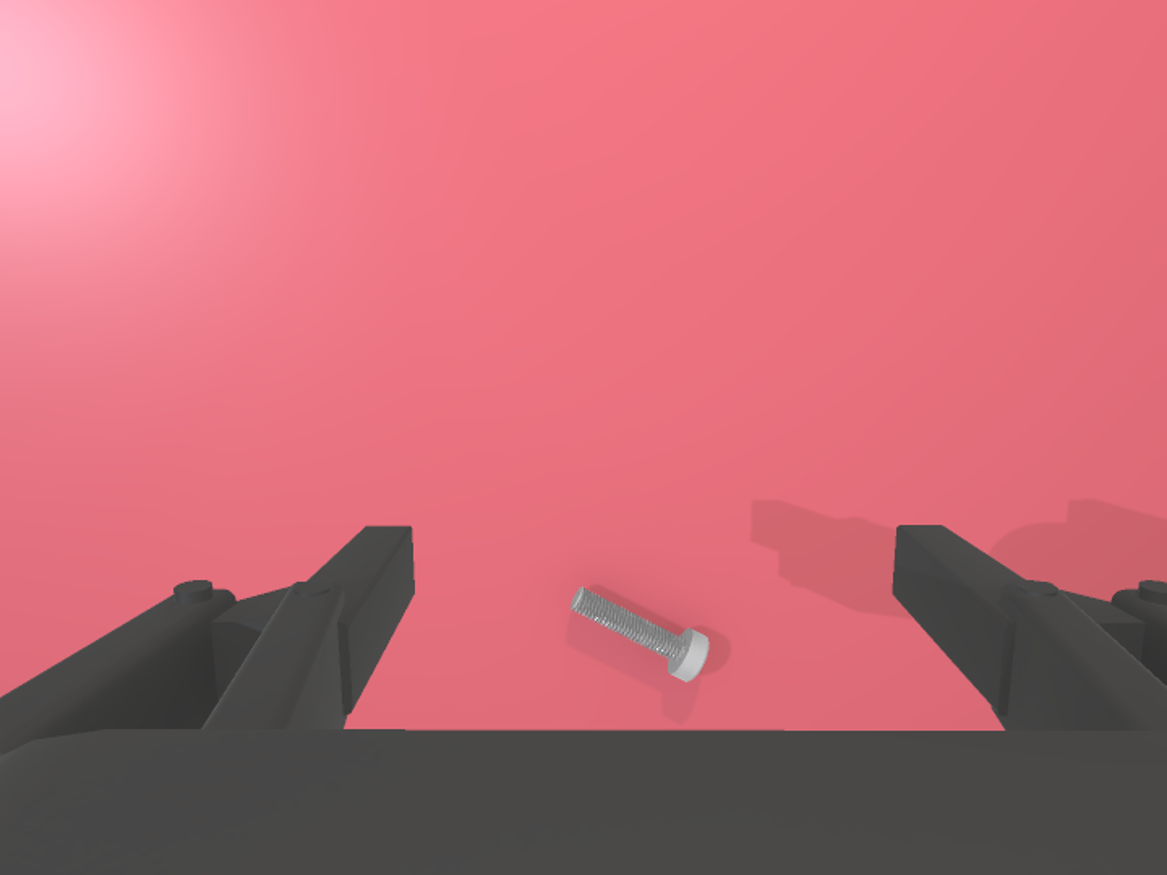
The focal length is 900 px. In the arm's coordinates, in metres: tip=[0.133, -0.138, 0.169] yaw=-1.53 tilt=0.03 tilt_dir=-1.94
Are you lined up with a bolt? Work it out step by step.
Bolt: at (647, 634)
Going straight down, the gripper lands at: (616, 420)
Gap right in the picture: about 0.009 m
Gap up in the picture: about -0.064 m
Picture right, in the arm's axes = (cos(yaw), sin(yaw)) = (cos(-1.53), sin(-1.53)) = (0.041, -0.999)
Picture up, in the arm's axes = (-sin(yaw), cos(yaw)) = (0.999, 0.041)
Move = gap right * picture right + gap up * picture up = 0.009 * (0.041, -0.999) + (-0.064) * (0.999, 0.041) = (-0.064, -0.012) m
New position = tip + move = (0.133, -0.138) + (-0.064, -0.012) = (0.069, -0.150) m
Length of the move = sqrt((-0.064)^2 + (-0.012)^2) = 0.065 m
Lined up (within 0.02 m)? 0.065 >= 0.02, so no
